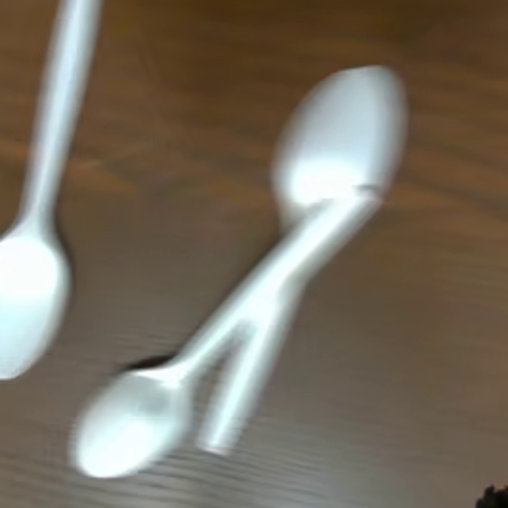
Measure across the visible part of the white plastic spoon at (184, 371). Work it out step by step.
Real size: about 17.1 cm
Opposite edges: (84, 471), (367, 189)
Apparent size = sqrt((367 - 84)^2 + (471 - 189)^2) = 400 px
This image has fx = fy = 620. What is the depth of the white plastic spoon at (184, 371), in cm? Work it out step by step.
Depth = focal length * real size / apparent size = 620 * 17.1 / 400 = 26.5 cm
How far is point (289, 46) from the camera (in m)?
0.24
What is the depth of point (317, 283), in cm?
25.7
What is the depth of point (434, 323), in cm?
25.5
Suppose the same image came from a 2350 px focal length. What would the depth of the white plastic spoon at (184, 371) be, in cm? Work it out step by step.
Depth = focal length * real size / apparent size = 2350 * 17.1 / 400 = 100.5 cm
